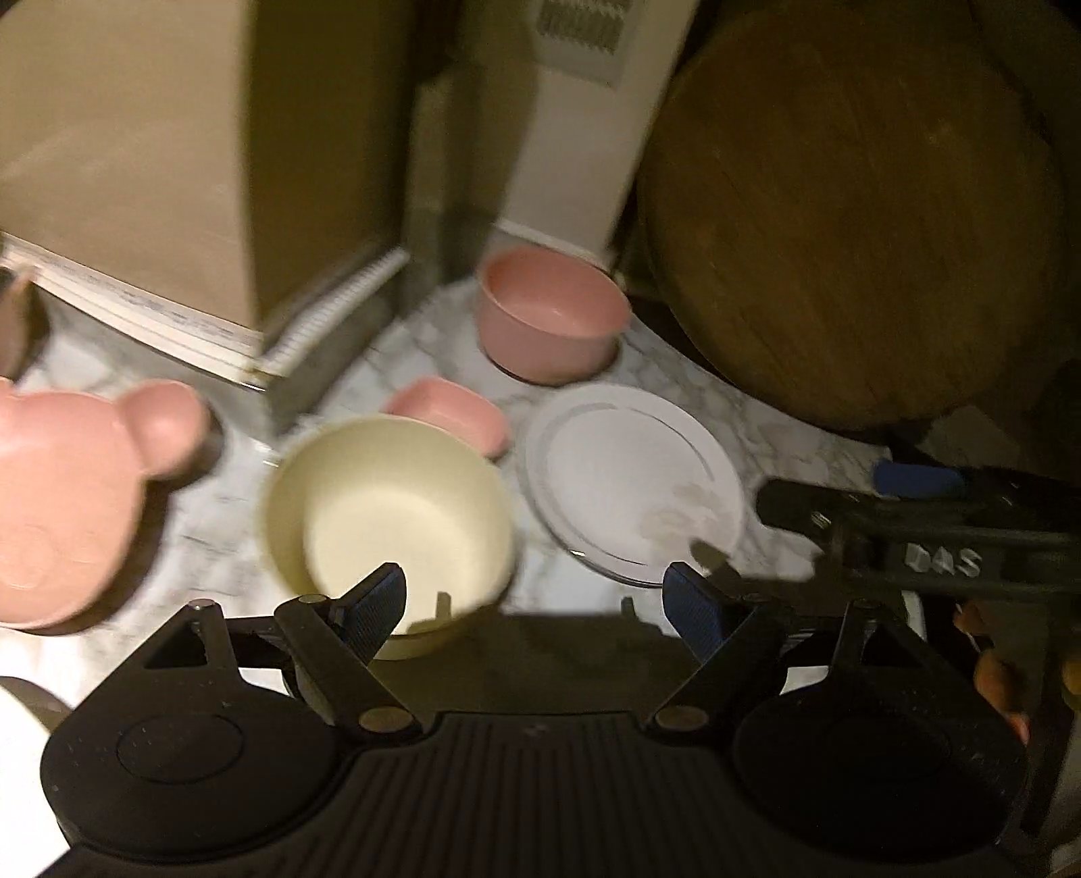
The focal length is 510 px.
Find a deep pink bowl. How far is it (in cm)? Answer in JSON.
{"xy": [538, 340], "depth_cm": 33.2}
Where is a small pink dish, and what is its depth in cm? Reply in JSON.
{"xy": [433, 400], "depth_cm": 33.0}
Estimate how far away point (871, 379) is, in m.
0.377
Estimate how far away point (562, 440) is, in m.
0.347
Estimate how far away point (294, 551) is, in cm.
22.6
